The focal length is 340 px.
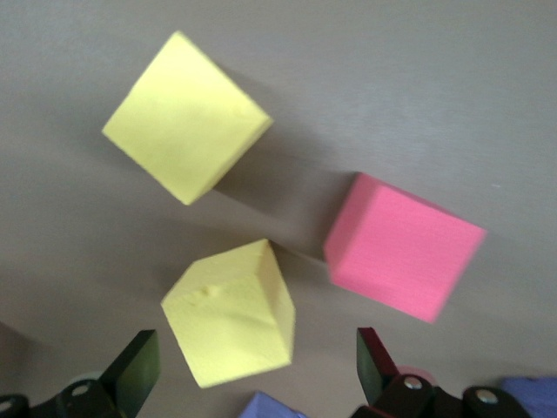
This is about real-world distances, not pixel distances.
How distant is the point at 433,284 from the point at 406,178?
76mm

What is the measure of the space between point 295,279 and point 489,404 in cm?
16.0

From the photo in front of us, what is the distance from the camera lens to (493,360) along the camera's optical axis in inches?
9.80

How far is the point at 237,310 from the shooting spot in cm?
18.3

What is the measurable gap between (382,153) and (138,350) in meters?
0.178

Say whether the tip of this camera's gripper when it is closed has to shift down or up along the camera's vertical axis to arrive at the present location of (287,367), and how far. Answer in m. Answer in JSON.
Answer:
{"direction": "down", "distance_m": 0.063}

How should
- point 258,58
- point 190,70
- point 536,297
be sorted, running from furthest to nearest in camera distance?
point 536,297, point 258,58, point 190,70

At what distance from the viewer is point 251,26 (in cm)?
20.9

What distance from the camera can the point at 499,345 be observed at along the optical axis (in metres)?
0.246

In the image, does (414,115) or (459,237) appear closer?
(459,237)

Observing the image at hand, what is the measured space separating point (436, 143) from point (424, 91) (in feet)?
0.110

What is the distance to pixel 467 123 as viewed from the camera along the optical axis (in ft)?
0.699

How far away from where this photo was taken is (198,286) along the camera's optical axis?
187mm

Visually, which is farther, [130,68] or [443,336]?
[443,336]

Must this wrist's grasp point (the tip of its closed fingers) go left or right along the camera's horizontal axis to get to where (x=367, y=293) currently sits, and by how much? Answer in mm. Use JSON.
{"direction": "right", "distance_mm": 58}

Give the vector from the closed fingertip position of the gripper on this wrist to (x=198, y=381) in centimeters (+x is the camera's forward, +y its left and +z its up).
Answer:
(3.0, 3.7, -4.0)

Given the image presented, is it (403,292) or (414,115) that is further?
(414,115)

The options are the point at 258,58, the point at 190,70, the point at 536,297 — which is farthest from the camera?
the point at 536,297

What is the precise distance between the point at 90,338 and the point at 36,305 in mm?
49

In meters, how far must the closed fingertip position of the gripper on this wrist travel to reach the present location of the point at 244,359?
0.035

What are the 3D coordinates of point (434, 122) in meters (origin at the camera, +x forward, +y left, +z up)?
(0.214, -0.099, 0.056)

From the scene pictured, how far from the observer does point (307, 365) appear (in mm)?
259

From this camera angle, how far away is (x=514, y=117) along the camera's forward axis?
8.29 inches

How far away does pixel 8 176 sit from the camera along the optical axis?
24.0 cm

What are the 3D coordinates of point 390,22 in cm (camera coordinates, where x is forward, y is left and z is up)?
(20.3, -6.7, 11.4)

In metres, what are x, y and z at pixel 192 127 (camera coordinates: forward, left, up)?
(0.168, 0.044, 0.041)
